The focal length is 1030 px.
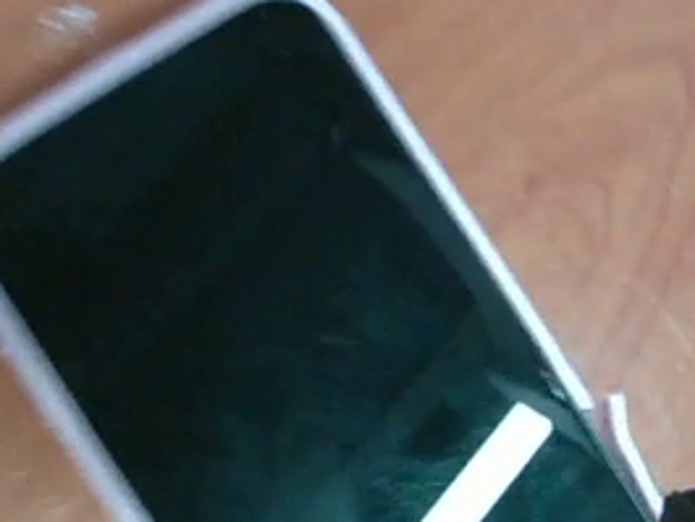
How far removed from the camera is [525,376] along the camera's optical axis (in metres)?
0.182

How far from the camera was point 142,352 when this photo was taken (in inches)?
6.33

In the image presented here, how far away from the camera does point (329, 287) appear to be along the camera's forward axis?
0.559ft

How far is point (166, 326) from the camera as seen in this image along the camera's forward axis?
16.2 cm

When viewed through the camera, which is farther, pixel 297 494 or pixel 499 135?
pixel 499 135

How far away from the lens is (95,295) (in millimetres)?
158

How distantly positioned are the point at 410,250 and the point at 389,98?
1.01 inches

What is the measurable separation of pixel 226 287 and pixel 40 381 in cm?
3.3

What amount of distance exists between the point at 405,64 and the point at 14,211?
0.075 metres

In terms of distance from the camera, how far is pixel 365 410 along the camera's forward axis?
0.568 ft

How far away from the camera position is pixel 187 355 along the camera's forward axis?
163 mm

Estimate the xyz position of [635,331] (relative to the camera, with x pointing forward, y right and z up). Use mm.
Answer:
(199, 51, -12)

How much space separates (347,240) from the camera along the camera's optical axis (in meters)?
0.171

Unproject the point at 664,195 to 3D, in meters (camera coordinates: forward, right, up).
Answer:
(0.201, 0.057, 0.012)

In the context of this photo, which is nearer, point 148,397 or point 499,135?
point 148,397

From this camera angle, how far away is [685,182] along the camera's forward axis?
0.203m

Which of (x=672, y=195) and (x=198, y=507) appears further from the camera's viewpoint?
(x=672, y=195)

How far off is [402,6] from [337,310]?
5.7cm

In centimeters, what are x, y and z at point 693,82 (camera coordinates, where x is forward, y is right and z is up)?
(20.3, 6.3, 3.4)

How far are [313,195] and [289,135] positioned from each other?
0.011 metres
